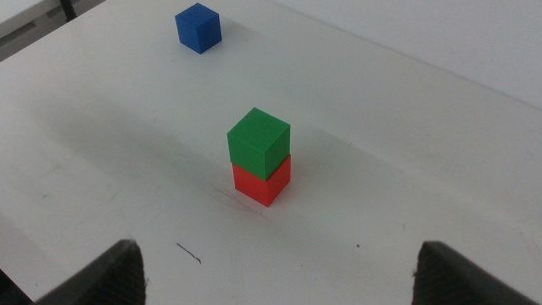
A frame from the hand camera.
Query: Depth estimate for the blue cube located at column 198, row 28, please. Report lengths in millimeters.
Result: 701 mm
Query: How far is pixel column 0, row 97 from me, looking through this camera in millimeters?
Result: 667 mm
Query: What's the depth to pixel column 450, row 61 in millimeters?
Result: 696 mm
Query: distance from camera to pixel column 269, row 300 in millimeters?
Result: 470 mm
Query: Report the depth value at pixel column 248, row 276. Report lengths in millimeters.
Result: 487 mm
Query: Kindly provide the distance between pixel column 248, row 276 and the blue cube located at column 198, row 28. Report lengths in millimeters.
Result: 402 mm
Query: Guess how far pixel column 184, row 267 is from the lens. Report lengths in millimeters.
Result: 493 mm
